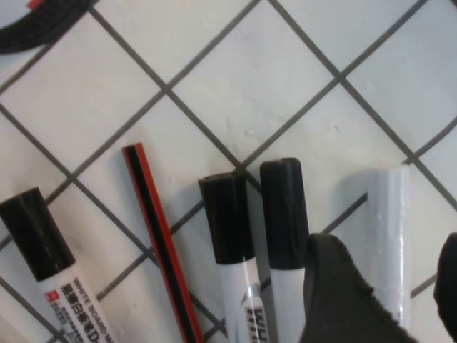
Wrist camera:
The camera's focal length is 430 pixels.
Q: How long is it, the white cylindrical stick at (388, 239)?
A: approx. 50 millimeters
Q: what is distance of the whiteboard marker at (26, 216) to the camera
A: approx. 148 millimeters
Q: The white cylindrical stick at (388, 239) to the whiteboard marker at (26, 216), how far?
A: approx. 124 millimeters
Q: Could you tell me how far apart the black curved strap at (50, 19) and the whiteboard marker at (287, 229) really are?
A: approx. 107 millimeters
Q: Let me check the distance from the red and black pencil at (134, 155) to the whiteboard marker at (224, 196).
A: approx. 35 millimeters
